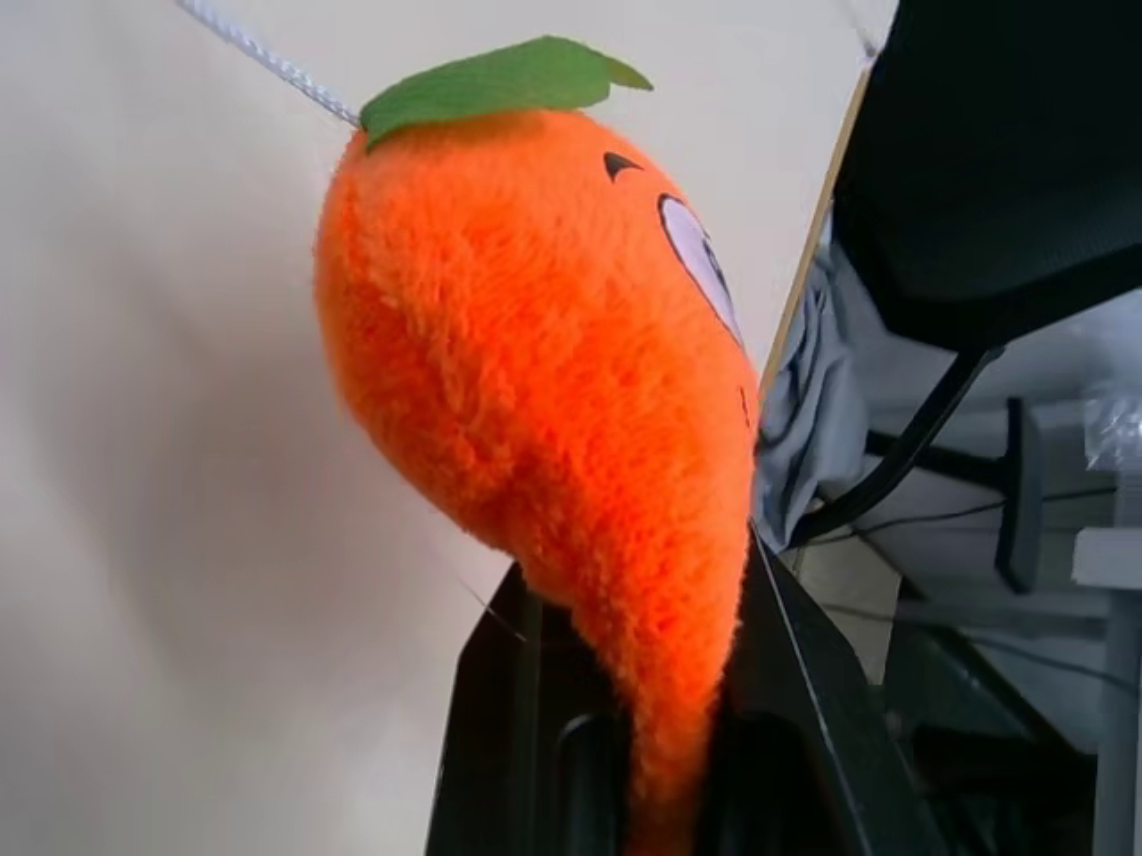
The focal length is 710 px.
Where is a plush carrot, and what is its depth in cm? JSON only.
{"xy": [555, 339], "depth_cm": 6.1}
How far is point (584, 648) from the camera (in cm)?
6.1
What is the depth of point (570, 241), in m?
0.064
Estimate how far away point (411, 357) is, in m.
0.062
